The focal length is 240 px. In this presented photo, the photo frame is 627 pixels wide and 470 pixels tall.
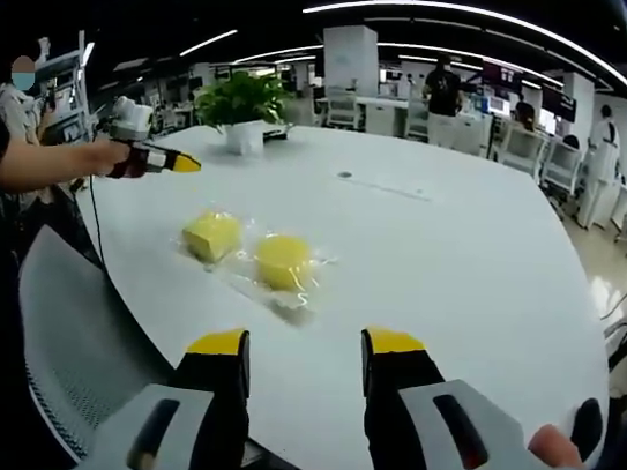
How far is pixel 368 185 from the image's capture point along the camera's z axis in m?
0.603

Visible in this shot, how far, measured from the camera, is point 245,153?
2.835 ft

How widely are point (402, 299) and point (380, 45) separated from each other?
6535 mm

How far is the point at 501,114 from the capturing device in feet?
7.095

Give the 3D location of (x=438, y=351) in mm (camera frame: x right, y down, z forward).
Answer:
(146, 137, 235)

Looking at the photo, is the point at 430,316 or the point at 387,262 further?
the point at 387,262

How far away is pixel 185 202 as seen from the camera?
56.1 centimetres

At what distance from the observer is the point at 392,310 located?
29.4 centimetres

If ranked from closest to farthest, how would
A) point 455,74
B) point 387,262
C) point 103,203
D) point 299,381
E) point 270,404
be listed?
point 270,404, point 299,381, point 387,262, point 103,203, point 455,74

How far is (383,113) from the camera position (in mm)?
2821

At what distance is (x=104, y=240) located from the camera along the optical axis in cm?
42.6

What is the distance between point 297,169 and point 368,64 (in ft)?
17.818

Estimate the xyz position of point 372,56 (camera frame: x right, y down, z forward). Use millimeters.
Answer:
(1421, -4136, 4440)

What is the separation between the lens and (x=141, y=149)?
31.0 centimetres

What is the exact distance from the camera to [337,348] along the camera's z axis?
0.254 meters

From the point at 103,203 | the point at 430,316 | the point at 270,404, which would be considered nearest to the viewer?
the point at 270,404

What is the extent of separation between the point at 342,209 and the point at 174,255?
0.344m

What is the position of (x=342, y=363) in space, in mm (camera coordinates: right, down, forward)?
(32, 140, 238)

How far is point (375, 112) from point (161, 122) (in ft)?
16.063

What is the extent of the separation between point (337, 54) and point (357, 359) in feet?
19.656

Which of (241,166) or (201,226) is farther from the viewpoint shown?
(241,166)

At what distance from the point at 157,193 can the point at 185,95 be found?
5.918 meters

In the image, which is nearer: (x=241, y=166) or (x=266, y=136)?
(x=241, y=166)
